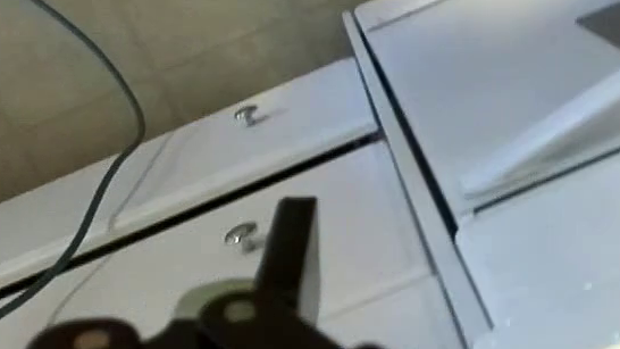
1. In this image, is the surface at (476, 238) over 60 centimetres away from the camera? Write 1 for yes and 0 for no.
0
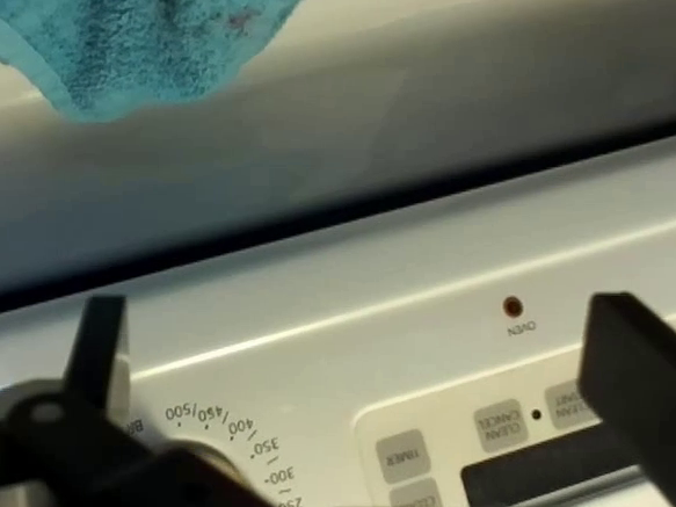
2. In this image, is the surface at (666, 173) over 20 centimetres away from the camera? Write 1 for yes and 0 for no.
1
